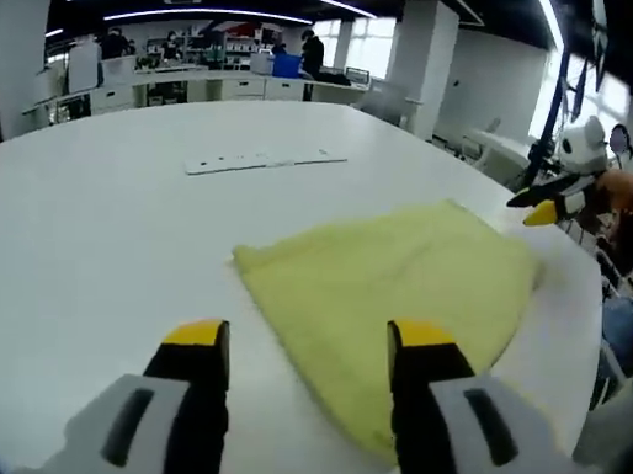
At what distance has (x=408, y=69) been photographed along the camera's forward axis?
3562 mm

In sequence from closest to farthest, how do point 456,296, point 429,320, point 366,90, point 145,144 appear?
point 429,320 < point 456,296 < point 145,144 < point 366,90

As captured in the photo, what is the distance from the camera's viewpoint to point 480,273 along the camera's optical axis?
0.265m

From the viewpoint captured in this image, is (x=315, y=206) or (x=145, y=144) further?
(x=145, y=144)

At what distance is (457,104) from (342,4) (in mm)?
3225

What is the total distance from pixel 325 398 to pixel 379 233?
0.648 feet

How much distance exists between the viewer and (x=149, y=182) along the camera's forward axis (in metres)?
0.302

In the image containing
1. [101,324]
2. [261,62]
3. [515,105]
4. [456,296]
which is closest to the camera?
[101,324]

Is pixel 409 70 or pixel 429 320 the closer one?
pixel 429 320

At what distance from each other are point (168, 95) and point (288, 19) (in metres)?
3.811

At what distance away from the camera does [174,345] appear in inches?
3.14

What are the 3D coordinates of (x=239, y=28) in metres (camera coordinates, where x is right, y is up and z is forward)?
(-1.768, 4.809, 4.414)

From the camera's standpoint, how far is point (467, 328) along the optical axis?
0.200m

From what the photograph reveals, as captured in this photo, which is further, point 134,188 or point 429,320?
point 134,188

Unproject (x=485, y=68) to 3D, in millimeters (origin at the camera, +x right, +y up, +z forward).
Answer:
(3119, 2930, 3187)

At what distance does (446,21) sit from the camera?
2.811 metres

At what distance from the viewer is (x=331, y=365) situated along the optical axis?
0.159 metres

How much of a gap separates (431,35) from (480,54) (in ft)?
3.857

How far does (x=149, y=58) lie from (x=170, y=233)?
5527 mm

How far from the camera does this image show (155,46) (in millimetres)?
3689

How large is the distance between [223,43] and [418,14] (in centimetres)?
406.1

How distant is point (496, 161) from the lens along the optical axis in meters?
1.862

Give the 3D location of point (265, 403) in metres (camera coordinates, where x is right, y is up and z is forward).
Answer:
(-0.030, -0.102, 0.133)
